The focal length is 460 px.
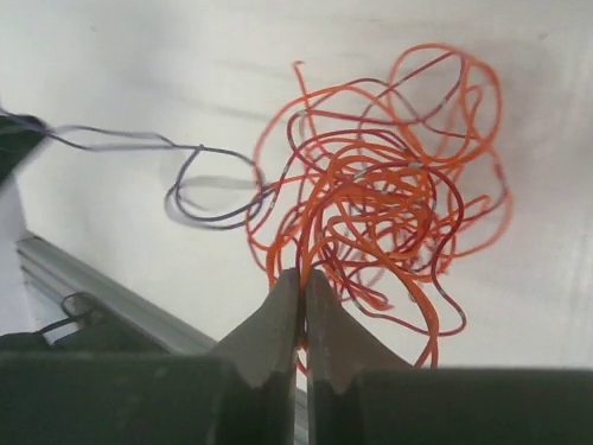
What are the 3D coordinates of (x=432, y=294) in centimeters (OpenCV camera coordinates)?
(8.1, 4.2, 27.3)

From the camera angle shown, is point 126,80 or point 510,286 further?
point 126,80

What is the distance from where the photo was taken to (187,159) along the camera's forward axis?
38.7 cm

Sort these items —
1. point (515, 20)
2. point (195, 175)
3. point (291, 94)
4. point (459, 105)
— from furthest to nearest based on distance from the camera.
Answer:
point (195, 175) > point (291, 94) > point (459, 105) > point (515, 20)

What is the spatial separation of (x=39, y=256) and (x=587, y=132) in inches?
28.64

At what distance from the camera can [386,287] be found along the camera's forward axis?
0.290 meters

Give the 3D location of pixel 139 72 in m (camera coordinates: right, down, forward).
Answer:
(-0.135, -0.129, 0.399)

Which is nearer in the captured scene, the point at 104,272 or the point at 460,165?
the point at 460,165

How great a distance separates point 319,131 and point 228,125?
0.085 m

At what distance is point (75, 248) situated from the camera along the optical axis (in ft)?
1.966

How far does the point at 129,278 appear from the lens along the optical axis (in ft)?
1.697

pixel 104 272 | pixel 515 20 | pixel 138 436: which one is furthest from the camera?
pixel 104 272

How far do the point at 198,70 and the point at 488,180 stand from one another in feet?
0.748

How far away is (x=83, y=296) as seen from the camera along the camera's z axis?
1.967 ft

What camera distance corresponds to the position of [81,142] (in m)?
0.497

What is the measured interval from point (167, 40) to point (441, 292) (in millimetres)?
279

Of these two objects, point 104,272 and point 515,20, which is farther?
point 104,272

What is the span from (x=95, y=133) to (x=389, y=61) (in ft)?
1.111

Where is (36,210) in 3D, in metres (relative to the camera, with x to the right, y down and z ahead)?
(-0.367, -0.018, 0.657)

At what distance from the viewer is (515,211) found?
229mm

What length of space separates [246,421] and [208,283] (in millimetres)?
383

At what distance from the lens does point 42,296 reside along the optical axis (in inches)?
29.07

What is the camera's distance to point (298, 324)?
0.102 meters
